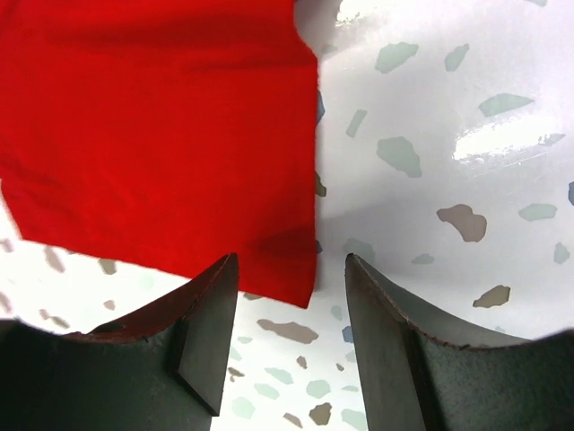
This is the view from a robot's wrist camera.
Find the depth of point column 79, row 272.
20.3 centimeters
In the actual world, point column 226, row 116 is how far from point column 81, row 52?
6.7 centimeters
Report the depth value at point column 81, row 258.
19.8 centimeters
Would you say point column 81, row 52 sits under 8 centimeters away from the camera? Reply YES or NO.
NO
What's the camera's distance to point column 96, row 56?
14.2 centimeters
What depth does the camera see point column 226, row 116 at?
13.9 centimeters
